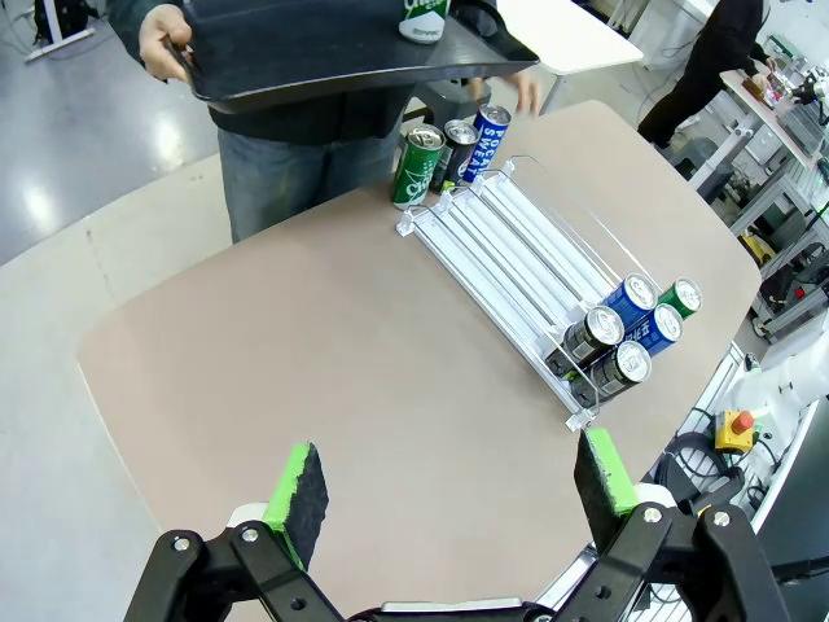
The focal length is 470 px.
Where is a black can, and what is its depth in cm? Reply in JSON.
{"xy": [600, 329], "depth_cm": 52.1}
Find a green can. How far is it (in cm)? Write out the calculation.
Location: (424, 139)
Endpoints: (399, 161), (433, 172)
Size in pixels = sqrt((433 - 399)**2 + (172 - 161)**2) = 36 px
Actual size ~ 4.8 cm
Distance from the camera = focal length * actual size / size in pixels = 470 * 4.8 / 36 = 62.7 cm
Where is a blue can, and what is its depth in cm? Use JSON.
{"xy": [494, 119], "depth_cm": 64.6}
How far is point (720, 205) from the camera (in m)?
2.467
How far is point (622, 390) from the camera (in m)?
0.528
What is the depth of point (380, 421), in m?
0.542
